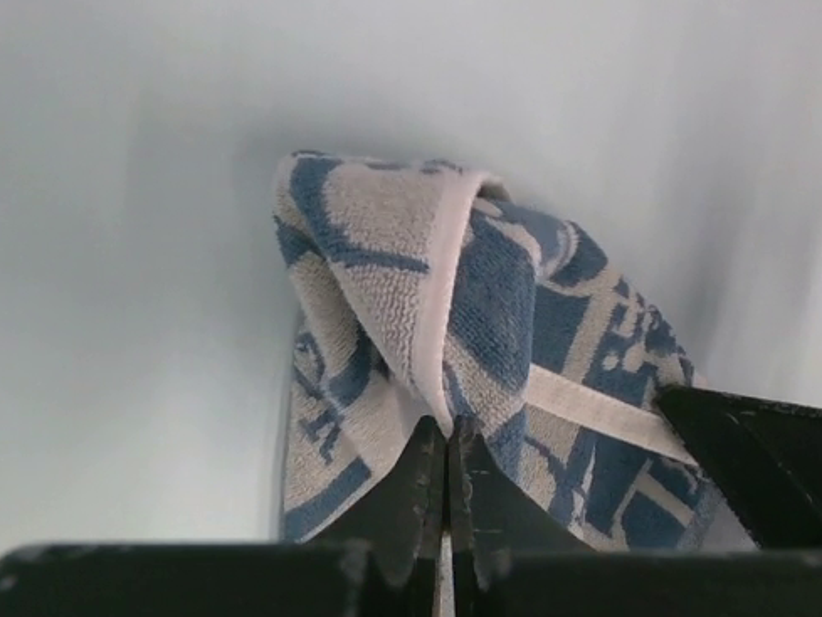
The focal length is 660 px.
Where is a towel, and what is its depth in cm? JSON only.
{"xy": [436, 306], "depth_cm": 15.2}
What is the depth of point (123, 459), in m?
0.208
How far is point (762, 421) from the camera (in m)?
0.241
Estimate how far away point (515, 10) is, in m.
0.256
